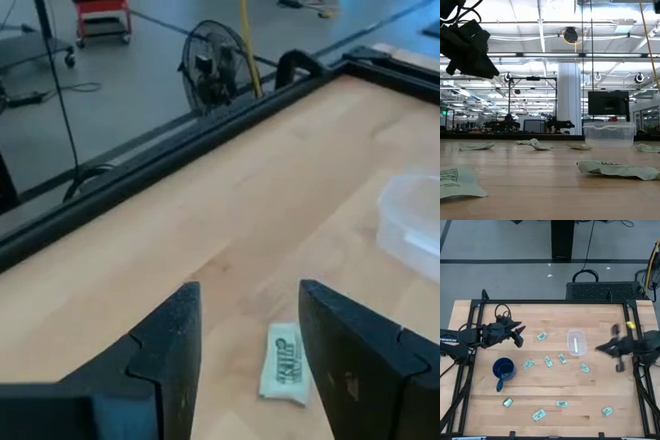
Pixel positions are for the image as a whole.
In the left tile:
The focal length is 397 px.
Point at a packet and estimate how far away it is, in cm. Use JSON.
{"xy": [283, 362], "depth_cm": 27.5}
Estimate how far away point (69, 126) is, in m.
2.077
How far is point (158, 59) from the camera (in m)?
2.769
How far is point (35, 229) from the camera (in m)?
0.343
